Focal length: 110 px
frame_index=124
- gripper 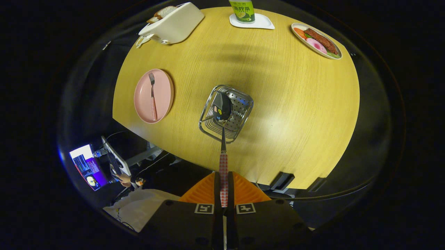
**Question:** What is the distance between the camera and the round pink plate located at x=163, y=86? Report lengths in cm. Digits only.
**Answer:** 30.6

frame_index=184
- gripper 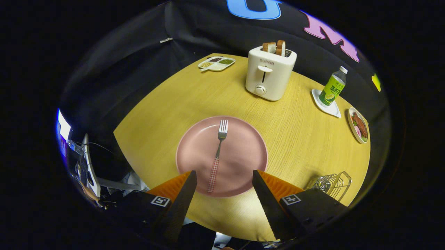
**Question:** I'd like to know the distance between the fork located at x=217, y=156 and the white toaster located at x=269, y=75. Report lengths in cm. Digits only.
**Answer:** 26.7

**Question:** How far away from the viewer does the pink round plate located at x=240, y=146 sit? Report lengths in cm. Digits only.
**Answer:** 25.5

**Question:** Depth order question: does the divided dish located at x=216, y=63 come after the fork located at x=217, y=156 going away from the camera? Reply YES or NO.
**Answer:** YES

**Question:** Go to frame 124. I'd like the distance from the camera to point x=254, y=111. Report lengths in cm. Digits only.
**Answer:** 27.1

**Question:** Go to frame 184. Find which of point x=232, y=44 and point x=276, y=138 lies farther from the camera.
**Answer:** point x=232, y=44

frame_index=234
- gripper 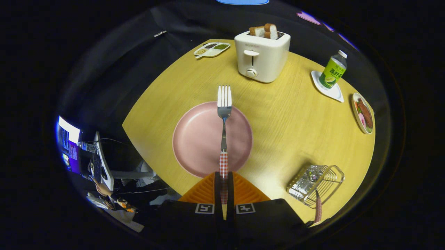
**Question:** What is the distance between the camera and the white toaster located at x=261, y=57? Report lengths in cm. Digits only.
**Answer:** 21.2

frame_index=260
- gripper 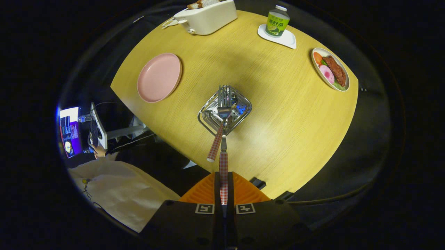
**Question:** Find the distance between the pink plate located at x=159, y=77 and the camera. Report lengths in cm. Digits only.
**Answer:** 31.3

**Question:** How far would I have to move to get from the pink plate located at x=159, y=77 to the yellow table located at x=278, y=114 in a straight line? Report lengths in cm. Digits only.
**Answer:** 41.2

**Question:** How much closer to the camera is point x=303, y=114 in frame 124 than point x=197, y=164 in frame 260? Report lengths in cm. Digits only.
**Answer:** 11.3

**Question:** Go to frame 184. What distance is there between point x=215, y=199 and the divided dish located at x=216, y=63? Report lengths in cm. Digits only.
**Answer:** 62.8

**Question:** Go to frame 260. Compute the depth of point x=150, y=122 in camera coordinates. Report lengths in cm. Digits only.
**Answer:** 35.6

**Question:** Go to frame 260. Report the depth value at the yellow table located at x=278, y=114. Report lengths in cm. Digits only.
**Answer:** 29.2

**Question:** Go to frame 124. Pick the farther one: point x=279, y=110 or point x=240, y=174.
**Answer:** point x=240, y=174

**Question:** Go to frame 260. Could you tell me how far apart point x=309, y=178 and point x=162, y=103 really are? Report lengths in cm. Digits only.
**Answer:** 62.4

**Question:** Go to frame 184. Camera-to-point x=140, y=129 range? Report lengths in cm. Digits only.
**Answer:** 30.5

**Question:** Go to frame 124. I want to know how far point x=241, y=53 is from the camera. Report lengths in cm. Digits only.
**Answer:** 24.1

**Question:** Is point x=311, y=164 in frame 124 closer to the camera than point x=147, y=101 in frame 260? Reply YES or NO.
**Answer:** YES

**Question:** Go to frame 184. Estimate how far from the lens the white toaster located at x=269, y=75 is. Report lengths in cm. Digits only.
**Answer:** 25.1

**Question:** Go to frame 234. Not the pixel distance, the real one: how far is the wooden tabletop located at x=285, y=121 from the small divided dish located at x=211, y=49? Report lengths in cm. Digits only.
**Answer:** 51.4

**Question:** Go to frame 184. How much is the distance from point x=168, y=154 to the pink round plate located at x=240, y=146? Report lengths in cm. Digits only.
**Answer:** 18.3

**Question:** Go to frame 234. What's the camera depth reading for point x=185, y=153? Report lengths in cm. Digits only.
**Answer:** 27.0

